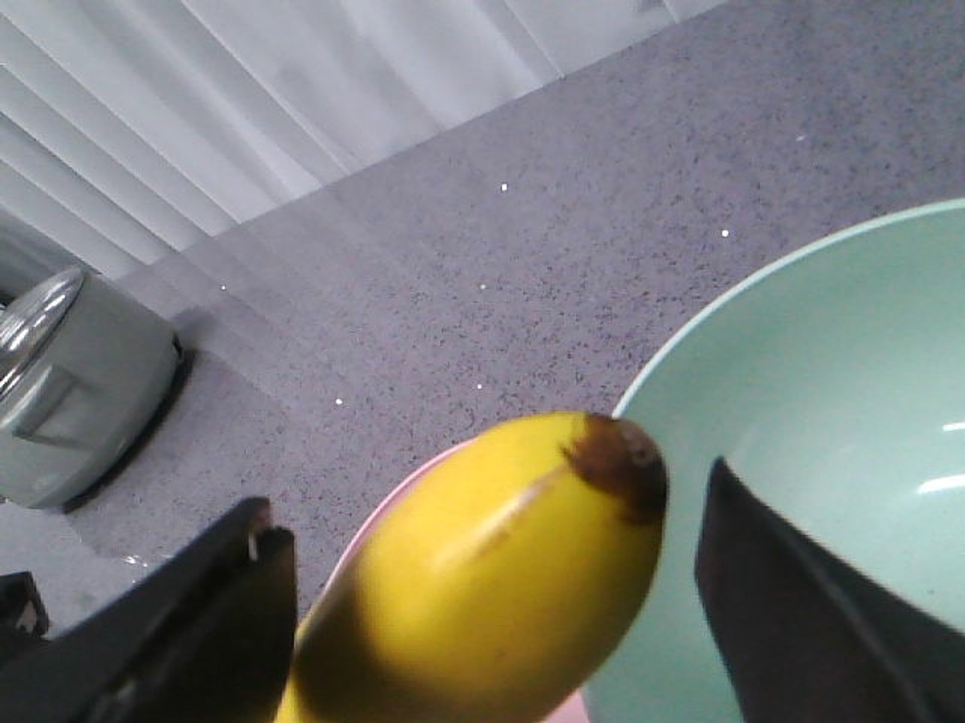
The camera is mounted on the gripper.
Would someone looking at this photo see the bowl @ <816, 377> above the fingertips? Yes.
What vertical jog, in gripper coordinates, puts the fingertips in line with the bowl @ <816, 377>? Down: 0.03 metres.
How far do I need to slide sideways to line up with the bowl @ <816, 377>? Right: 0.12 metres.
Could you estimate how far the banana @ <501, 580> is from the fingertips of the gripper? 0.02 metres.
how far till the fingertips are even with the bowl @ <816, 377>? 0.15 metres.
